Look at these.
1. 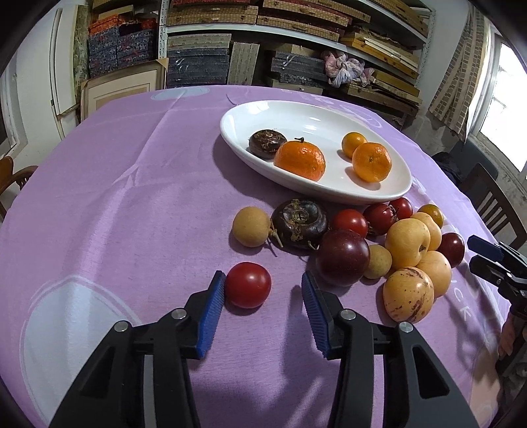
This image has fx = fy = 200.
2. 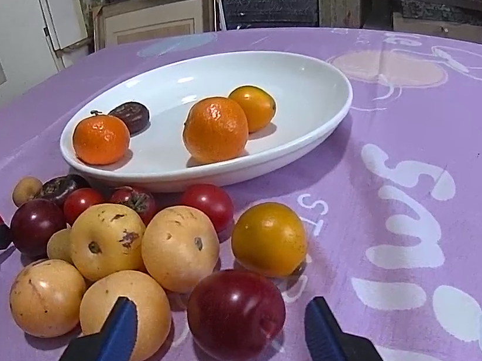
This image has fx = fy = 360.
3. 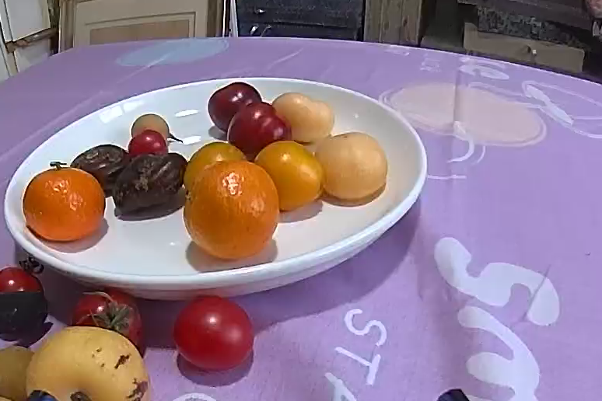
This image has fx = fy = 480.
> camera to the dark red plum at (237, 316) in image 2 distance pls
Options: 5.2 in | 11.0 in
5.2 in
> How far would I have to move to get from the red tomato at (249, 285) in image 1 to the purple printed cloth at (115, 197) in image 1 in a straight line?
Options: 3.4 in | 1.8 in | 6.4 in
6.4 in
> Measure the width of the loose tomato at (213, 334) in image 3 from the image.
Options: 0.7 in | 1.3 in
1.3 in
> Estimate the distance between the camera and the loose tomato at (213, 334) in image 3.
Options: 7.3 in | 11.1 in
7.3 in
